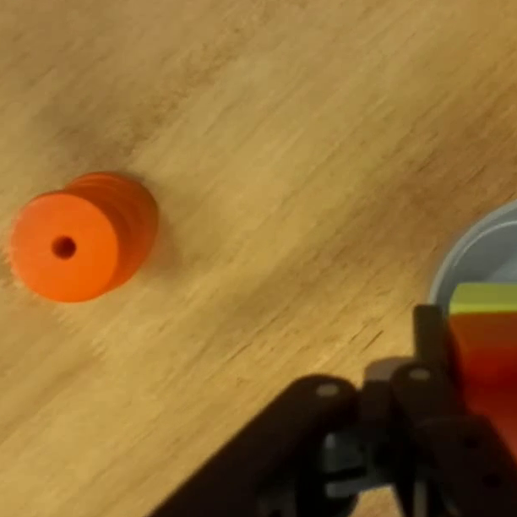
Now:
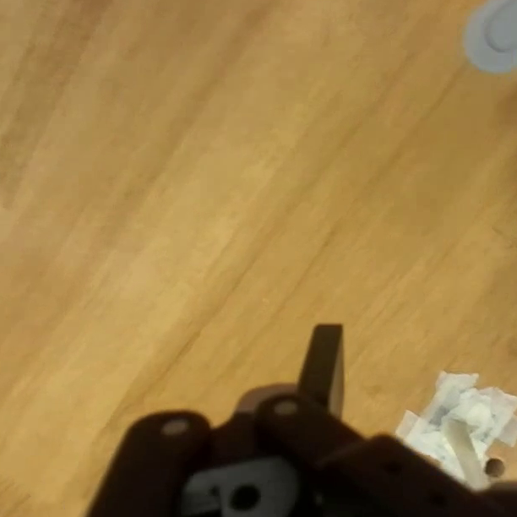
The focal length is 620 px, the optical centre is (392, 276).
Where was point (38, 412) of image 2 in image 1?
out of view
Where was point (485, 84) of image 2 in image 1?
hidden
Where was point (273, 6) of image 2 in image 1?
[89, 369]
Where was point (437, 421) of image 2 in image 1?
out of view
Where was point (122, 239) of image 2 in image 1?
out of view
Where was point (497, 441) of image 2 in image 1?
out of view
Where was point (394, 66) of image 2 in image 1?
[188, 435]
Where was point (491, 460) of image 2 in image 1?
out of view
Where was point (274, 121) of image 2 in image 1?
[72, 460]
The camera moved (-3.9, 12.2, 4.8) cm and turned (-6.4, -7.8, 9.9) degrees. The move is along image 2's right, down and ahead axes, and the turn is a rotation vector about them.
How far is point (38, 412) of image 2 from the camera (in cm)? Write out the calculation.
Same point in image 1: out of view, so can't triangulate
Estimated depth ≈ 26.8 cm
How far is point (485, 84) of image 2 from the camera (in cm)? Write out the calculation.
Same point in image 1: hidden, so can't triangulate
Estimated depth ≈ 22.2 cm
